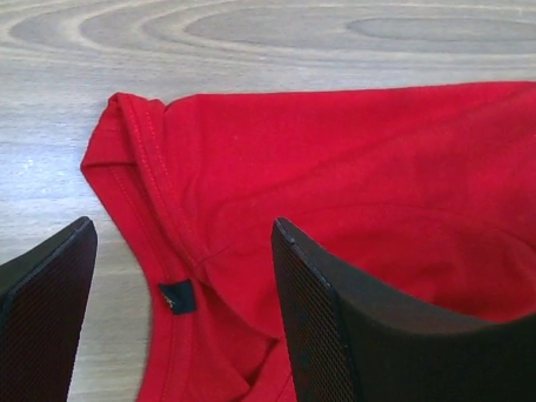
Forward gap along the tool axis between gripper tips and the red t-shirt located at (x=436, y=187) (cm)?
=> 8.0 centimetres
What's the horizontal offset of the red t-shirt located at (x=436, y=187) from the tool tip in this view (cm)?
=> right by 14.2 centimetres
